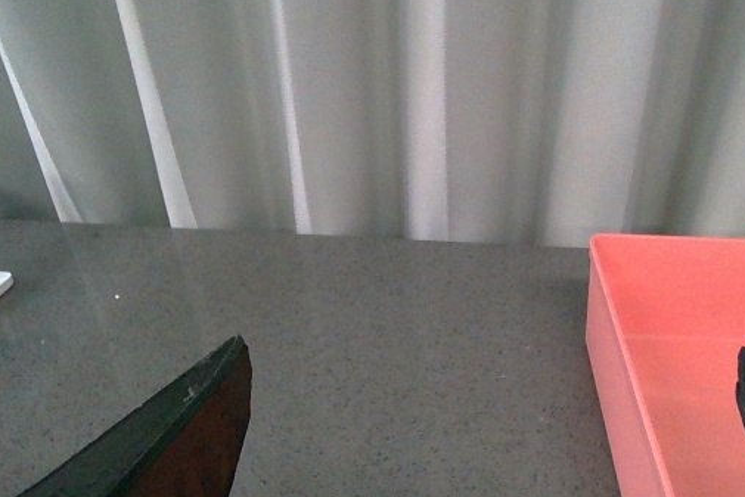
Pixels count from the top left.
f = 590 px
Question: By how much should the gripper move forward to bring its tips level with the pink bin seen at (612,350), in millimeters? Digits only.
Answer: 233

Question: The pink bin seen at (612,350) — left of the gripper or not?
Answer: no

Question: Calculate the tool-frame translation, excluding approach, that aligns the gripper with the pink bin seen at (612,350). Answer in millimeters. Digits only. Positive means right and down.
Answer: 114, 210

